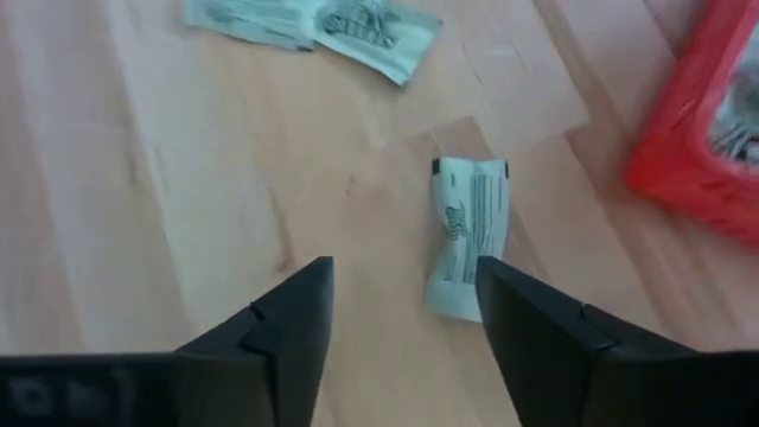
What is the camera-relative position of the pale green-and-white packet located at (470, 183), in cm, with the axes x forward, y left, z up?

14.9, -3.5, 1.1

